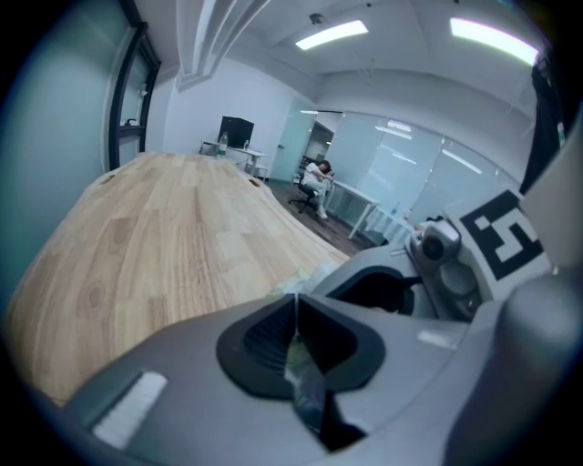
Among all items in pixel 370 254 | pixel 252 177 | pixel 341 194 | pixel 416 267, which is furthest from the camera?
pixel 341 194

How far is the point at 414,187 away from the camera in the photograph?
2004mm

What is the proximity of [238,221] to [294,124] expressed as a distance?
166.71 inches

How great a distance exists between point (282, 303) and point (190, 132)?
11.438 feet

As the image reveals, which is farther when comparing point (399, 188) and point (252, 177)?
point (399, 188)

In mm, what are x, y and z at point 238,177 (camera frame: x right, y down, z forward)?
(-295, -272, 690)

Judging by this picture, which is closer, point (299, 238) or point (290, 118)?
point (299, 238)

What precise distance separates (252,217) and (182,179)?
1.251 feet

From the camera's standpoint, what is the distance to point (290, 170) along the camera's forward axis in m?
4.153

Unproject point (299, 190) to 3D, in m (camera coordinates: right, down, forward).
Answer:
(0.201, -1.182, 4.231)

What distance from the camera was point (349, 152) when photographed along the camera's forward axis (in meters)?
2.978

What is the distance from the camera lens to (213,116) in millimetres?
2156

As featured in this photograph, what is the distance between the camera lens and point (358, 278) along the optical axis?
10.6 centimetres

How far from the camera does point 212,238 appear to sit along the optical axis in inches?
10.35

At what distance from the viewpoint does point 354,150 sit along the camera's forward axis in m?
2.865

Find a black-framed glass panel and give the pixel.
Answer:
(137, 73)

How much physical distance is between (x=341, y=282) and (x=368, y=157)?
342.5 centimetres

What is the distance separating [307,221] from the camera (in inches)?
99.13
